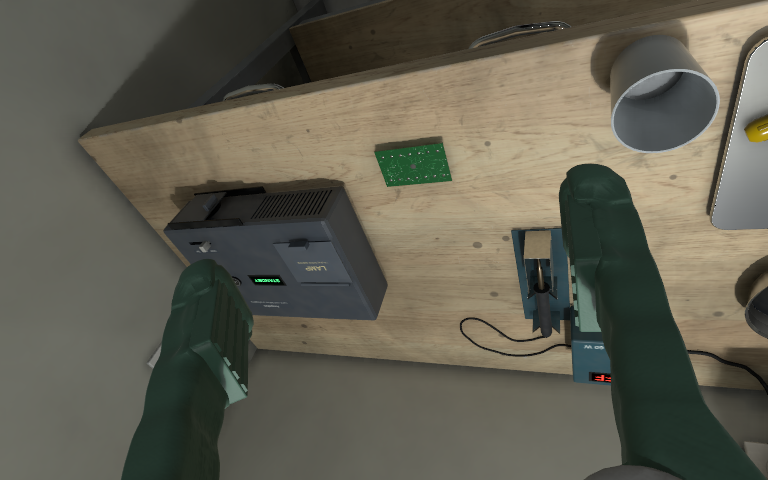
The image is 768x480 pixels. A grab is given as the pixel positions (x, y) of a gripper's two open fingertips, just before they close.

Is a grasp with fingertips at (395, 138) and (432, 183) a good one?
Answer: Yes

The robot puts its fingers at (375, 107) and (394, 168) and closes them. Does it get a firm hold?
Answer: No

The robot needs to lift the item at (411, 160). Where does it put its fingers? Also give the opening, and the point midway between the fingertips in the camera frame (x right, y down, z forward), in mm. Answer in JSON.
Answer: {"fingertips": [[407, 133], [417, 186]], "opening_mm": 81, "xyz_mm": [37, -102, 556]}

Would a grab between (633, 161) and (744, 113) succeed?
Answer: No

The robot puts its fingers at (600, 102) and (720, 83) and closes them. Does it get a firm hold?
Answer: Yes

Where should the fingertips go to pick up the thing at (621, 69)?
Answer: [[601, 118], [720, 71]]

